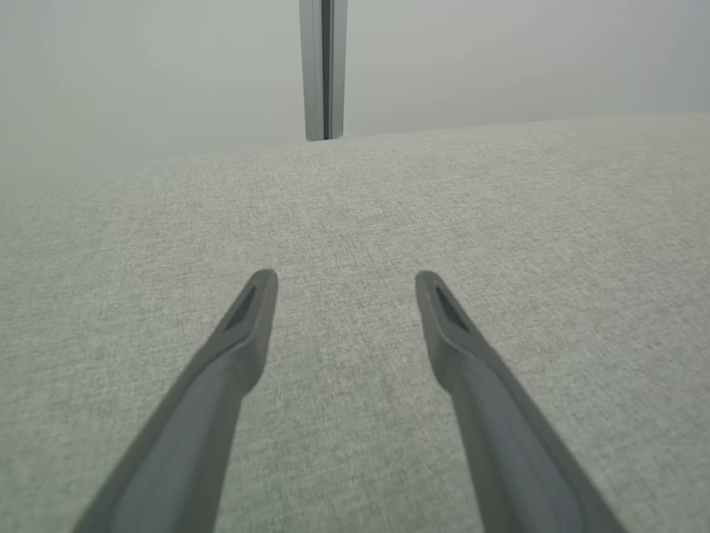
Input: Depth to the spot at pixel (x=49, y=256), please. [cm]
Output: About 18.1 centimetres.
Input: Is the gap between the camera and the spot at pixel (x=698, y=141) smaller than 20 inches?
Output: Yes.
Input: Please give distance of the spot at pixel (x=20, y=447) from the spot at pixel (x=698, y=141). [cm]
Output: About 50.3 centimetres.
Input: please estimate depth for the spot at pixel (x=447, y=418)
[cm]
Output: About 12.1 centimetres.
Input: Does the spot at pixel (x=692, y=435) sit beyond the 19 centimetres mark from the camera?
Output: No.
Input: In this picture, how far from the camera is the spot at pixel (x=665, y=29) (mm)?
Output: About 615 millimetres.
